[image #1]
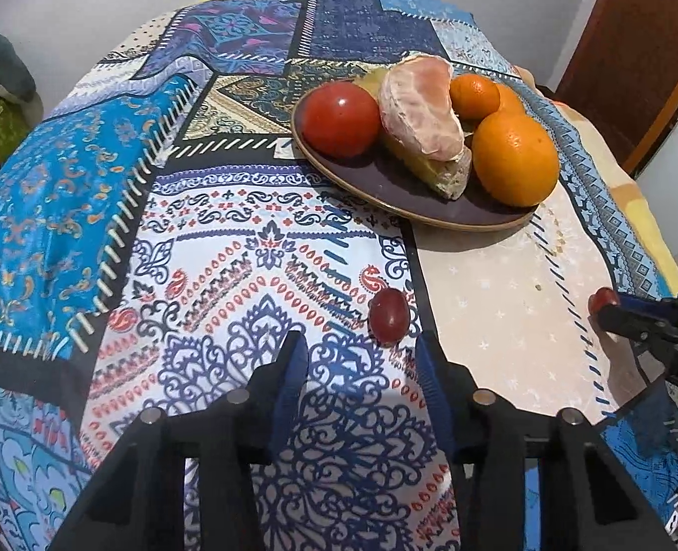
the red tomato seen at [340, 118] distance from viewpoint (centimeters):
15.8
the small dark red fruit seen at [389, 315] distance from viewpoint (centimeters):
13.4
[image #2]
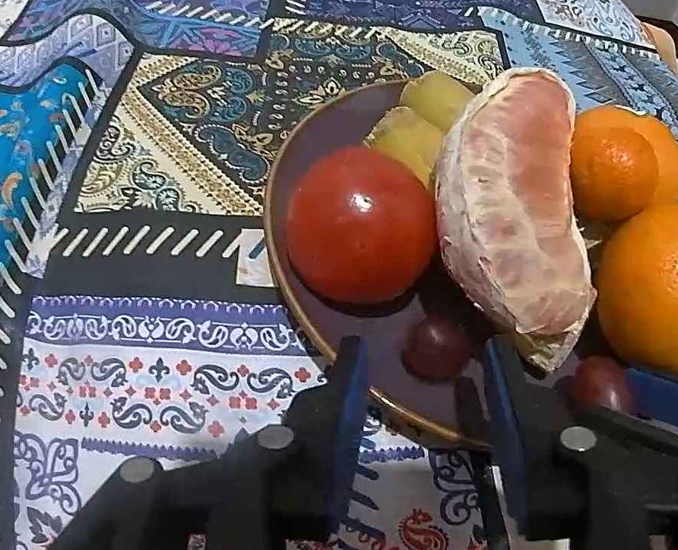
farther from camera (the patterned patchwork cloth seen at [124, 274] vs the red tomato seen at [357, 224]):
patterned patchwork cloth
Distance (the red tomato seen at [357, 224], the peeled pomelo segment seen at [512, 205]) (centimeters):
4.6
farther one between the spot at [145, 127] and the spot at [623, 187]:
spot at [145, 127]
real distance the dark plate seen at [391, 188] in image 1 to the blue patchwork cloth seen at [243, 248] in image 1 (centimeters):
9.4
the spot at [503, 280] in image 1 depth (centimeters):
16.0
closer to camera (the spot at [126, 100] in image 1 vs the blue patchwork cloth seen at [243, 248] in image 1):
blue patchwork cloth seen at [243, 248] in image 1
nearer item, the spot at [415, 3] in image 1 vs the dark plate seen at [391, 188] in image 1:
dark plate seen at [391, 188] in image 1
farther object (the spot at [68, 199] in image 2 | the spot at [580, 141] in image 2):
spot at [68, 199] in image 2
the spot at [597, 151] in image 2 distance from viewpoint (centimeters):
13.7
